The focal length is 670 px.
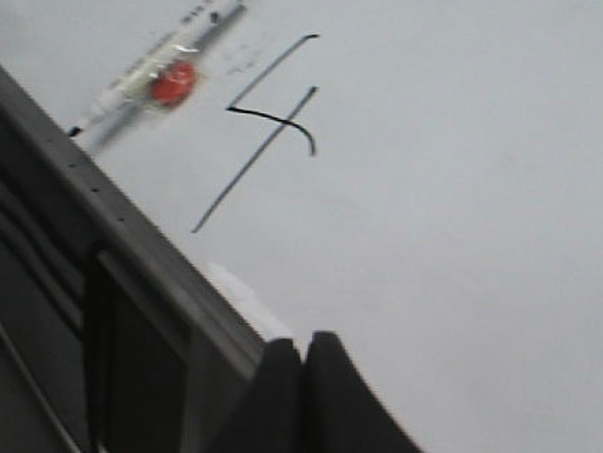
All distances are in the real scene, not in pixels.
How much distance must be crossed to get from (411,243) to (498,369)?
0.06 m

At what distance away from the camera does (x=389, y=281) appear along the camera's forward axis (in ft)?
0.96

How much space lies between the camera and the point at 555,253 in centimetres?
26.8

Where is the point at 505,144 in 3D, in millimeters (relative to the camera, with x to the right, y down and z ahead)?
(89, -36, 294)

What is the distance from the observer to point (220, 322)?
0.33m

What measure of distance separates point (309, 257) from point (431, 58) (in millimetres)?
114

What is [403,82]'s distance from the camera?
330 mm

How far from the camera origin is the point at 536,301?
0.868ft

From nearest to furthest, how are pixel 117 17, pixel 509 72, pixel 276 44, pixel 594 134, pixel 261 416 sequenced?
pixel 261 416 → pixel 594 134 → pixel 509 72 → pixel 276 44 → pixel 117 17

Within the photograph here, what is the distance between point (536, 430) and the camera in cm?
25.0

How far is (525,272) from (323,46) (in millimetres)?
165

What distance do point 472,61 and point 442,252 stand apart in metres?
0.10

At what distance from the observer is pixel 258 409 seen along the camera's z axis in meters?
0.09

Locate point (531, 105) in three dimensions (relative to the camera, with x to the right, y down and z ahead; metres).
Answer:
(0.102, -0.053, 0.296)

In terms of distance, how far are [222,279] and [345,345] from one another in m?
0.07

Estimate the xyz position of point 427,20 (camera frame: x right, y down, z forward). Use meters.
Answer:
(0.063, -0.104, 0.338)

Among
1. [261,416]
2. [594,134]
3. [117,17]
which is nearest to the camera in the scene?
[261,416]

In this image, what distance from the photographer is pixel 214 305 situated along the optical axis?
1.081 feet

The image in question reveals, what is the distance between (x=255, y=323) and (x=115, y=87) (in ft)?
0.54

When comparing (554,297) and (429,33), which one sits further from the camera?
(429,33)

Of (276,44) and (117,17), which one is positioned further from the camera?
(117,17)

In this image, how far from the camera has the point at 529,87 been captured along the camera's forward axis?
0.30 meters

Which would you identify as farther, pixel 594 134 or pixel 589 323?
pixel 594 134
